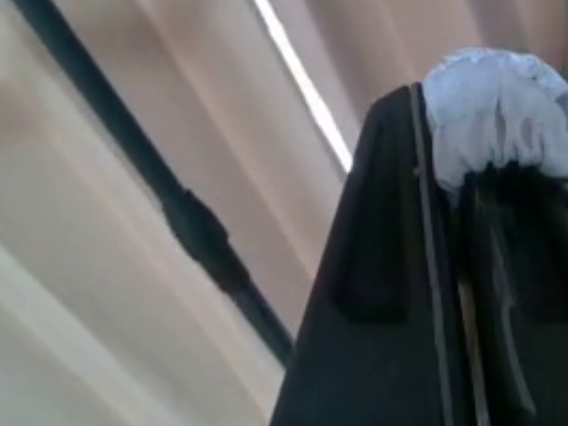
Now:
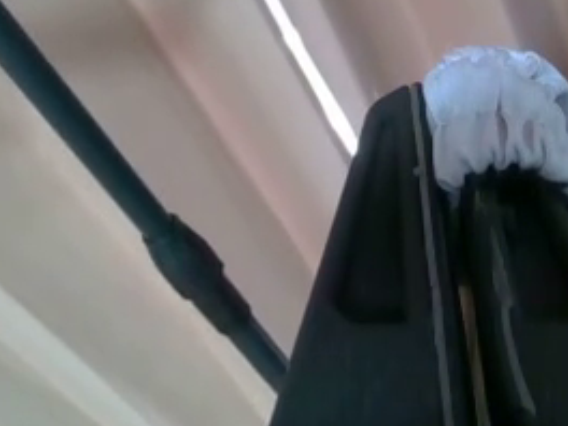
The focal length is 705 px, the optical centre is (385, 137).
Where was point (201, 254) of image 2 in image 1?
[210, 225]
